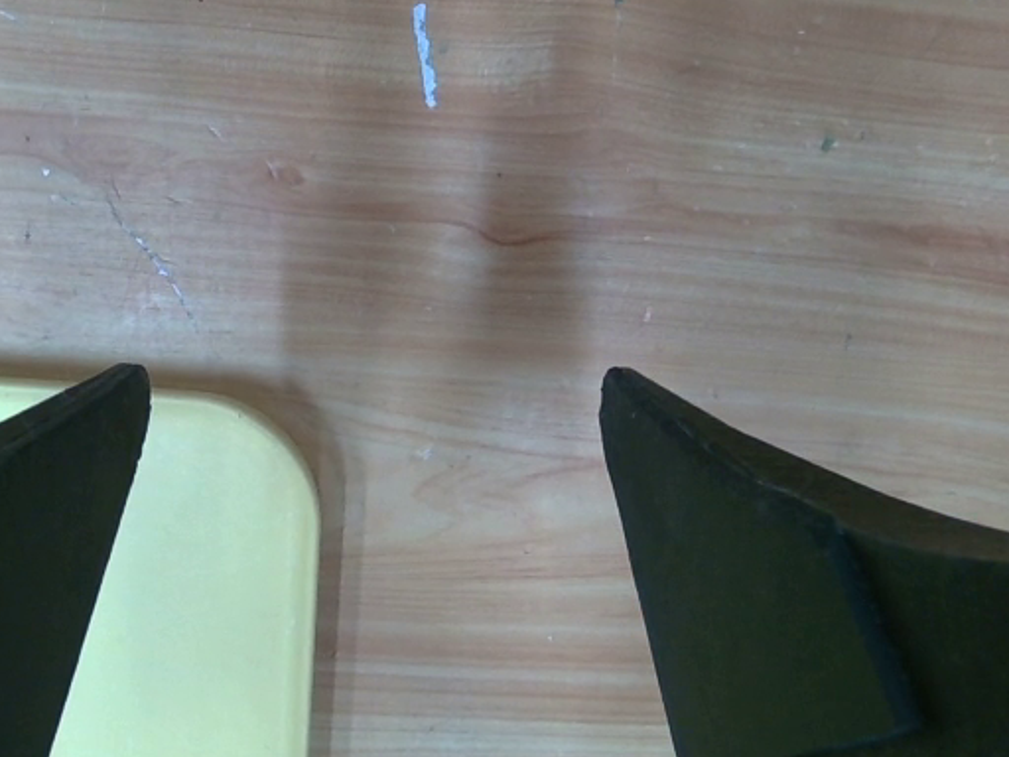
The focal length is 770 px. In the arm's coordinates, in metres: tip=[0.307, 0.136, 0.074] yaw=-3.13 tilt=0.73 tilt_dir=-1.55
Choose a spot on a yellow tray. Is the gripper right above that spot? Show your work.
Yellow tray: at (198, 655)
Going straight down, the gripper lands at: (381, 328)
Error right in the picture ≈ -0.054 m
Error up in the picture ≈ -0.097 m
Picture right, in the arm's axes = (cos(yaw), sin(yaw)) = (cos(-3.13), sin(-3.13)) = (-1.000, -0.012)
Picture up, in the arm's axes = (-sin(yaw), cos(yaw)) = (0.012, -1.000)
Move = error right * picture right + error up * picture up = -0.054 * (-1.000, -0.012) + (-0.097) * (0.012, -1.000) = (0.053, 0.098) m
New position = tip + move = (0.307, 0.136) + (0.053, 0.098) = (0.360, 0.234) m
Length of the move = sqrt(0.053^2 + 0.098^2) = 0.111 m
Lined up (within 0.02 m)? 0.111 >= 0.02, so no
